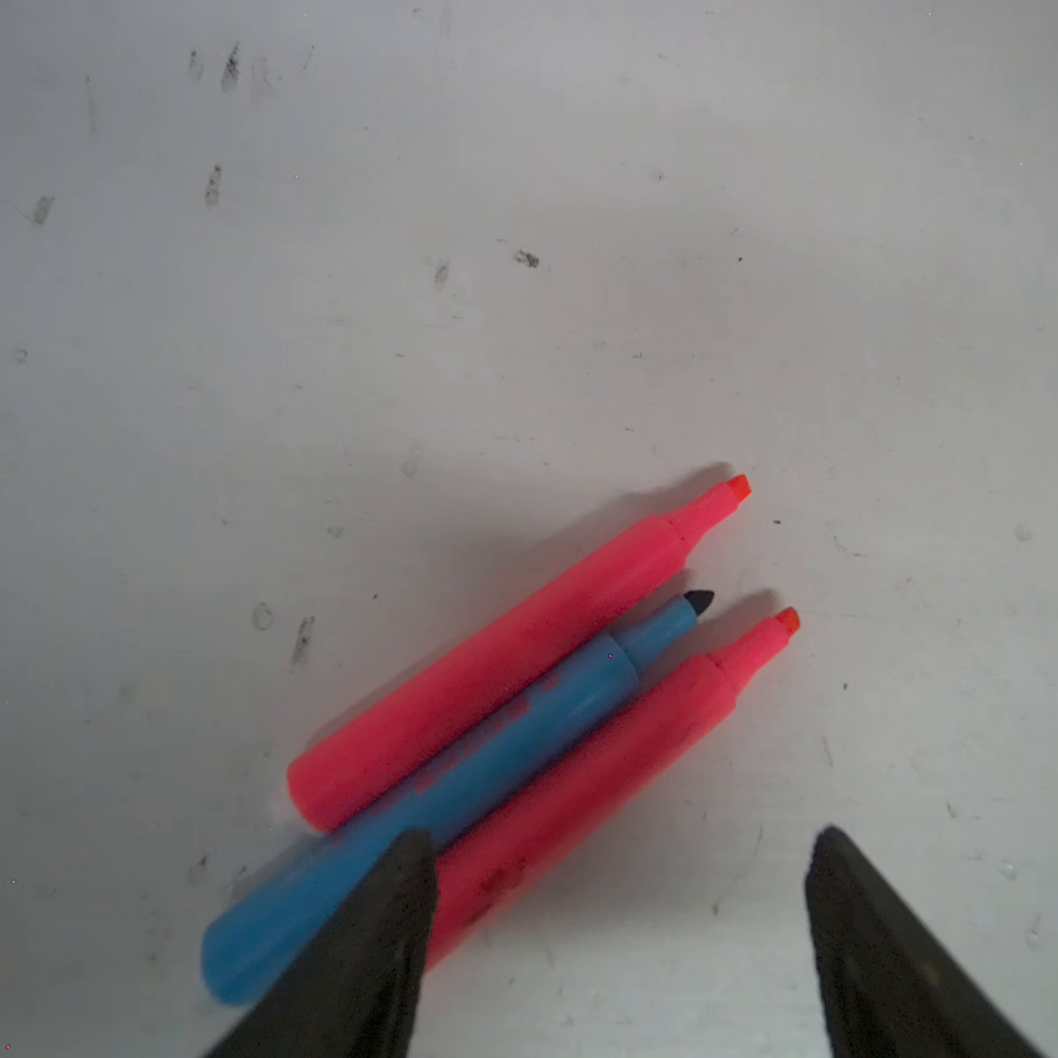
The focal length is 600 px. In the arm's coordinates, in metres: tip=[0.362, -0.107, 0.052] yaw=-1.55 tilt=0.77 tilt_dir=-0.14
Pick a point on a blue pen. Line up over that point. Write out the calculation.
Blue pen: pixel (490, 769)
Spot straight below the gripper: (589, 826)
Error right in the picture ≈ -0.021 m
Error up in the picture ≈ 0.010 m
Picture right, in the arm's axes = (cos(yaw), sin(yaw)) = (cos(-1.55), sin(-1.55)) = (0.021, -1.000)
Picture up, in the arm's axes = (-sin(yaw), cos(yaw)) = (1.000, 0.021)
Move = error right * picture right + error up * picture up = -0.021 * (0.021, -1.000) + 0.010 * (1.000, 0.021) = (0.010, 0.021) m
Goal = tip + move = (0.362, -0.107) + (0.010, 0.021) = (0.372, -0.086) m
Length of the move = sqrt(0.010^2 + 0.021^2) = 0.023 m
Lined up before moving (within 0.02 m)? 0.023 >= 0.02, so no
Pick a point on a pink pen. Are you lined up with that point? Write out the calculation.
Pink pen: pixel (508, 654)
Spot straight below the gripper: (589, 826)
Error right in the picture ≈ -0.018 m
Error up in the picture ≈ 0.032 m
Picture right, in the arm's axes = (cos(yaw), sin(yaw)) = (cos(-1.55), sin(-1.55)) = (0.021, -1.000)
Picture up, in the arm's axes = (-sin(yaw), cos(yaw)) = (1.000, 0.021)
Move = error right * picture right + error up * picture up = -0.018 * (0.021, -1.000) + 0.032 * (1.000, 0.021) = (0.032, 0.019) m
Goal = tip + move = (0.362, -0.107) + (0.032, 0.019) = (0.394, -0.088) m
Length of the move = sqrt(0.032^2 + 0.019^2) = 0.037 m
Lined up (within 0.02 m)? 0.037 >= 0.02, so no
